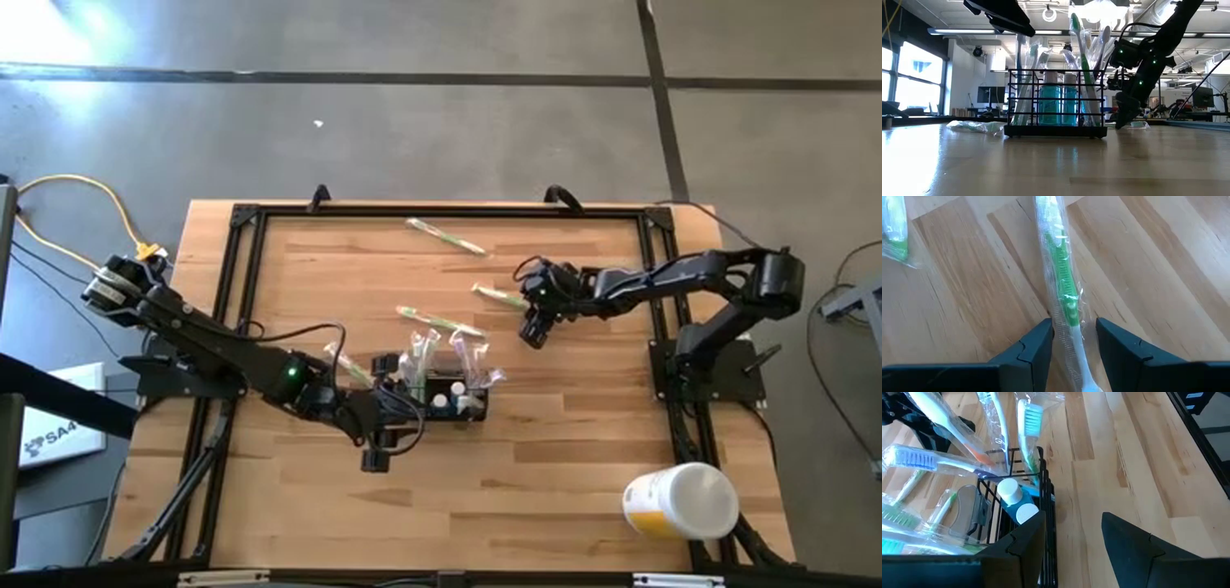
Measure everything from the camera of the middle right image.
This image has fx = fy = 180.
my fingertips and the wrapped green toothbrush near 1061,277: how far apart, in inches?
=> 1.2 inches
